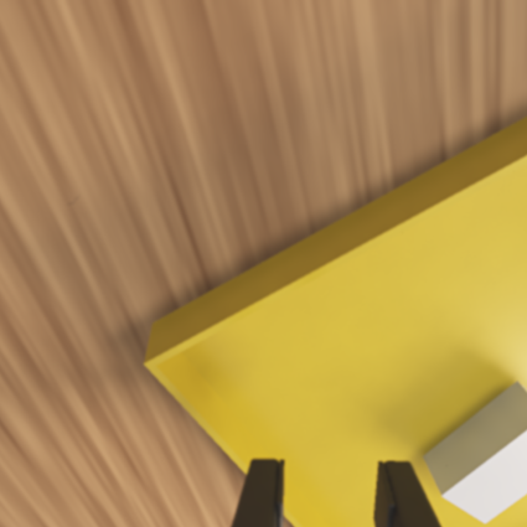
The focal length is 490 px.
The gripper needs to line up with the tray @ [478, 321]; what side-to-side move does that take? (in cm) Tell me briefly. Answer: Best guess: 6.3 centimeters to the right.
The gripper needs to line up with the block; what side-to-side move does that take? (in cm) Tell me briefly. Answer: Best guess: 7.5 centimeters to the right.
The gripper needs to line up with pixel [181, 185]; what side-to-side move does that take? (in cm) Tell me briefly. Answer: Best guess: 4.4 centimeters to the left.
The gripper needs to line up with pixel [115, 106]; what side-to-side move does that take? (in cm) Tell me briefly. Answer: Best guess: 5.9 centimeters to the left.
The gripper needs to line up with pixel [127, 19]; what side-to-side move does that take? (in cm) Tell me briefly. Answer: Best guess: 5.3 centimeters to the left.
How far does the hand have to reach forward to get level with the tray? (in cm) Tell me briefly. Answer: 7.6 centimeters or so.
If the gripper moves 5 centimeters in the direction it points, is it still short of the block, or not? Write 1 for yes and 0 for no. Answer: 1
